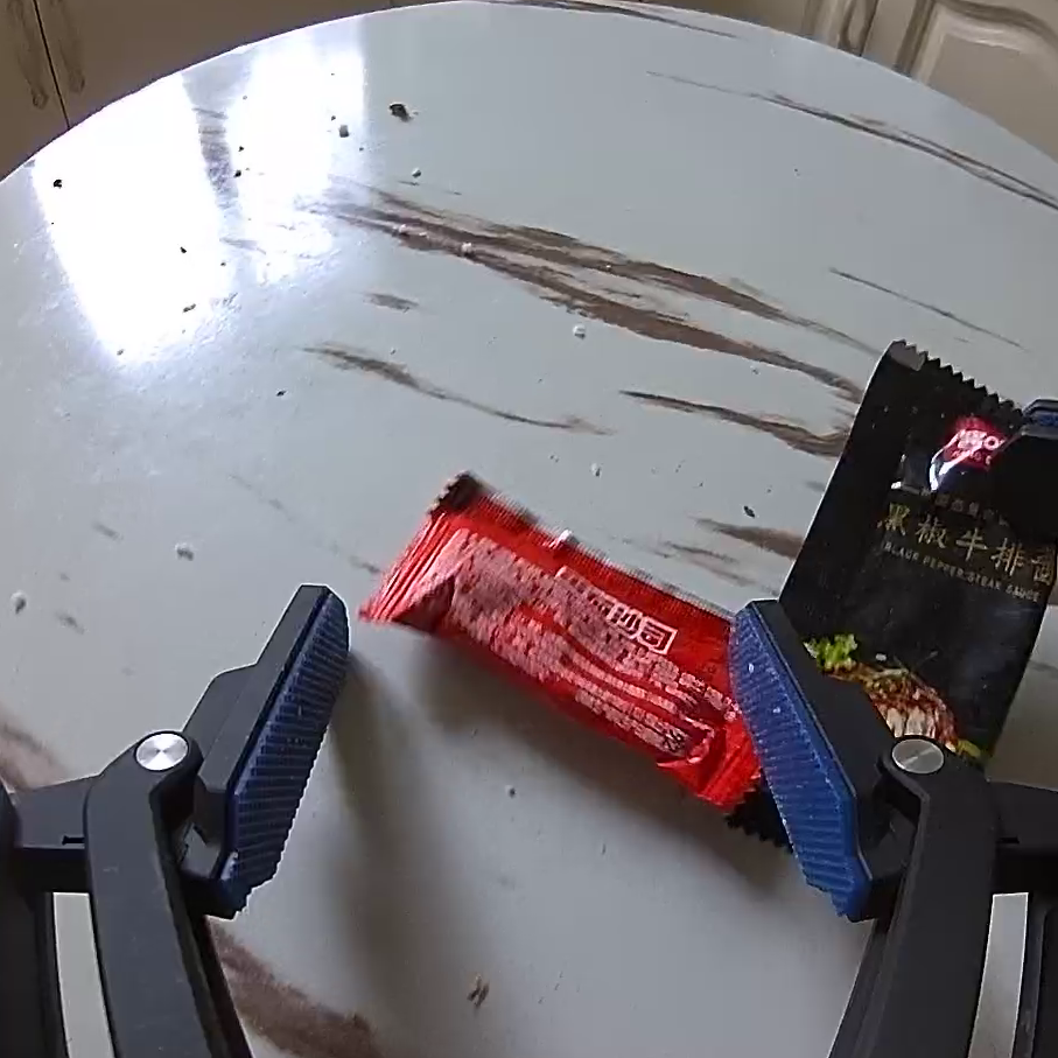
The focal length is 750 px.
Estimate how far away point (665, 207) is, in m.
0.24
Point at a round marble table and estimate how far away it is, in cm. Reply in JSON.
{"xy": [306, 335], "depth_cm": 19.1}
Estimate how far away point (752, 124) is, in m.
0.29
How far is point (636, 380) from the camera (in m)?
0.19
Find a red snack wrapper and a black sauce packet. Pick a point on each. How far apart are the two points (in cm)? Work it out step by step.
Red snack wrapper: at (569, 640), depth ≈ 12.8 cm
Black sauce packet: at (923, 552), depth ≈ 12.4 cm
Offset in the image plane ≈ 6.7 cm
Depth offset = 12.8 − 12.4 = 0.4 cm
Distance = √(offset in the image plane² + depth offset²) = √(6.7² + 0.4²) = 6.7 cm
